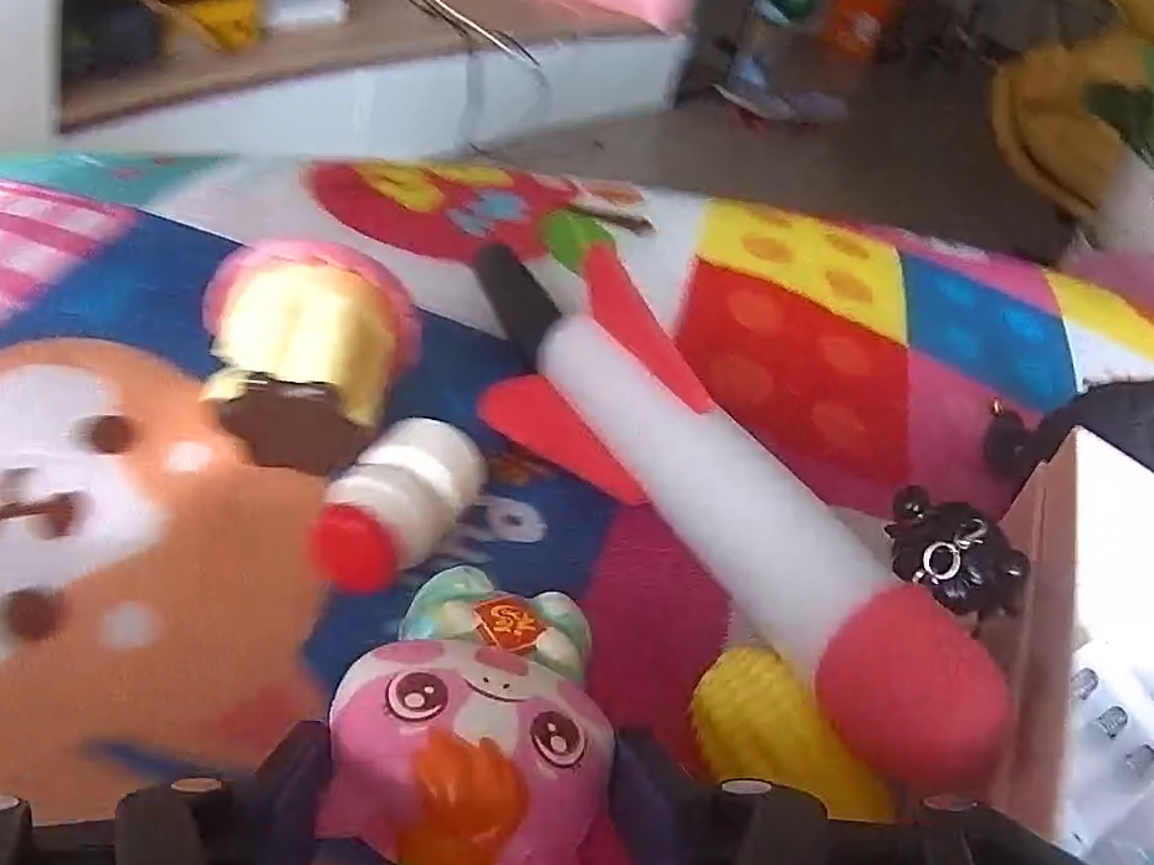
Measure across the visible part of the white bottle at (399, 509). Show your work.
Actual size ≈ 2.7 cm
Edge pixels: (354, 464), (437, 547)
Apparent size = √((437 − 354)² + (547 − 464)²) = 117 px
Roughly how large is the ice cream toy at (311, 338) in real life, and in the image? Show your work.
Actual size ≈ 6.0 cm
Edge pixels: (311, 241), (311, 472)
Apparent size = 472 − 241 = 231 px
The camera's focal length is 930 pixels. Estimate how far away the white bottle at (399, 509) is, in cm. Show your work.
Distance = focal length × actual size / apparent size = 930 × 2.7 / 117 = 21.5 cm
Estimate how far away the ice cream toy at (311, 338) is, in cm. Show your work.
Distance = focal length × actual size / apparent size = 930 × 6.0 / 231 = 24.2 cm
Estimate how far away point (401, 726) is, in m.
0.129
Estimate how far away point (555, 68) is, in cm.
172.9
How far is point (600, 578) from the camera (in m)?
0.237
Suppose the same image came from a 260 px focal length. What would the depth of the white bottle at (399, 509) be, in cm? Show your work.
Distance = focal length × actual size / apparent size = 260 × 2.7 / 117 = 6.0 cm
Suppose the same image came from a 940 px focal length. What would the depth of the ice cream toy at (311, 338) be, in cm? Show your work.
Distance = focal length × actual size / apparent size = 940 × 6.0 / 231 = 24.4 cm
